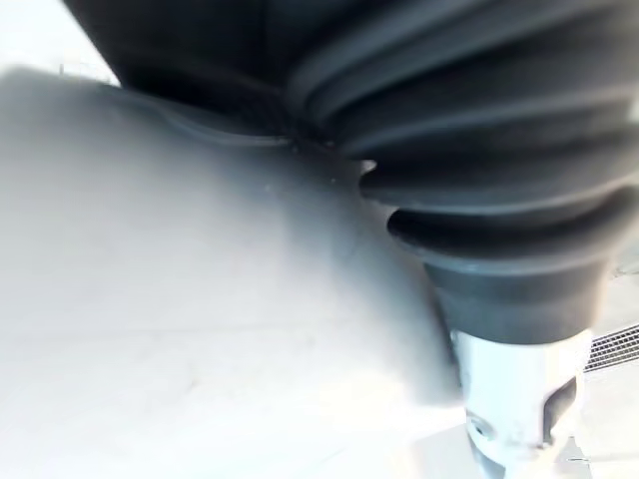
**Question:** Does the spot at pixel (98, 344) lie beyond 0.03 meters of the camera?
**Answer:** Yes.

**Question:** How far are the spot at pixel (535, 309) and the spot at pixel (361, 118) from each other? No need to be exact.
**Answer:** My estimate is 7 centimeters.

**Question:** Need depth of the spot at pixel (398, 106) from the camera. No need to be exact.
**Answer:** 7 centimeters, roughly.

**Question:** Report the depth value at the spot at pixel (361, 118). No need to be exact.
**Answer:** I'd estimate 7 centimeters.

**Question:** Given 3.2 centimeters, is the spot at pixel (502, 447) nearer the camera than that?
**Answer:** No.

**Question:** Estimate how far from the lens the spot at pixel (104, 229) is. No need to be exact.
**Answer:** 7 centimeters, roughly.

